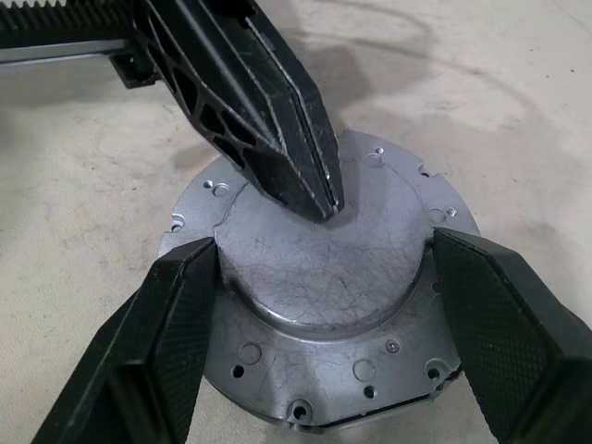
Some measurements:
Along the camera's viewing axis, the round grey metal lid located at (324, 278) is 9.4 cm out.
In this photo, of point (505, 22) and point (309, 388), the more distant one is point (505, 22).
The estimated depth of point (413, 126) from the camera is 17.4 cm.
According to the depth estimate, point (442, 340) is 9.0 cm from the camera.
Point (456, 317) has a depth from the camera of 8.6 cm.
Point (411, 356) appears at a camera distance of 8.8 cm.
